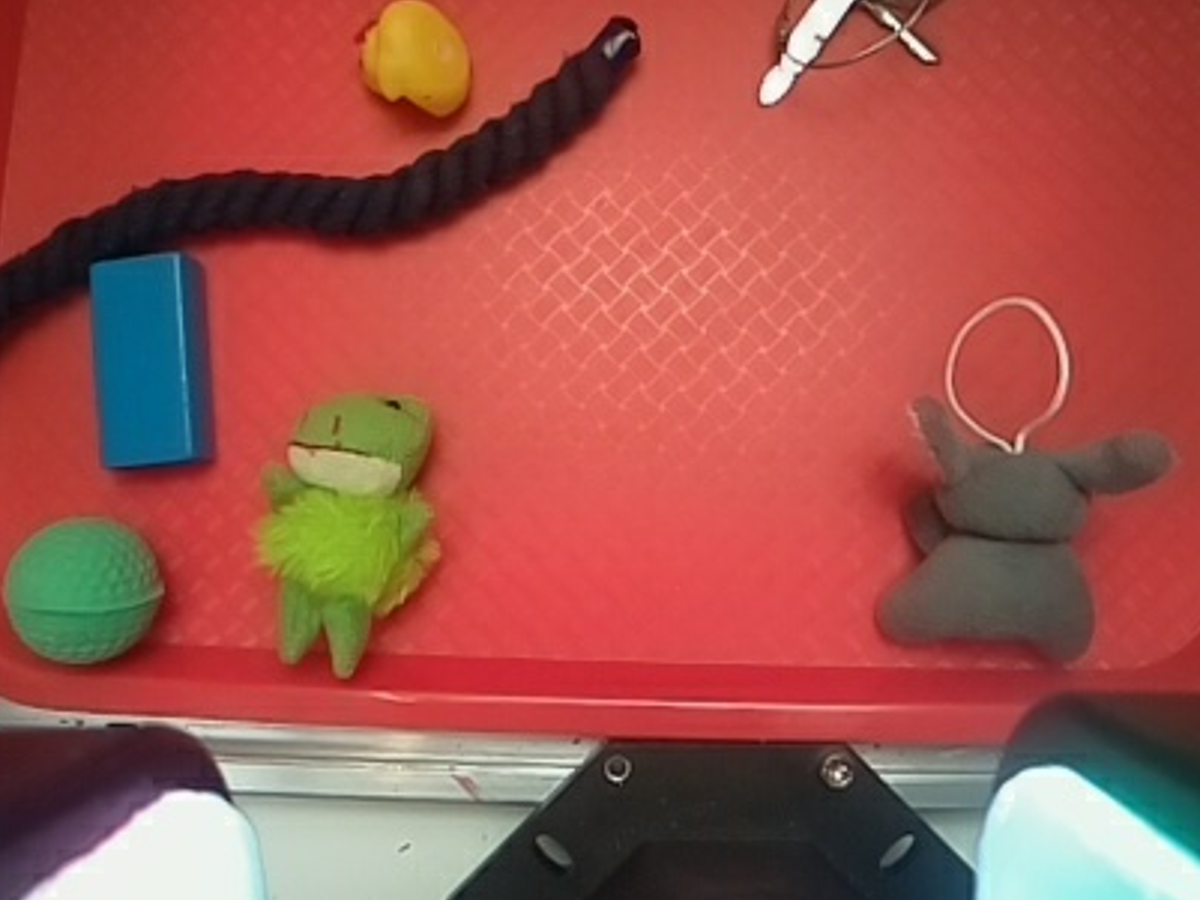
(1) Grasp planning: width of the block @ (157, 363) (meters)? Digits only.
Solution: 0.033
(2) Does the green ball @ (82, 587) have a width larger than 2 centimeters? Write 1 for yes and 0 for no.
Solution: 1
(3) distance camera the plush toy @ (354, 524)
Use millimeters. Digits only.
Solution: 266
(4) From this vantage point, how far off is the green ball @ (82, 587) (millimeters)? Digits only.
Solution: 264
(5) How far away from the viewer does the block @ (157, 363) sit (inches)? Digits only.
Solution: 11.2
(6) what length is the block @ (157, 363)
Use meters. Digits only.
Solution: 0.063
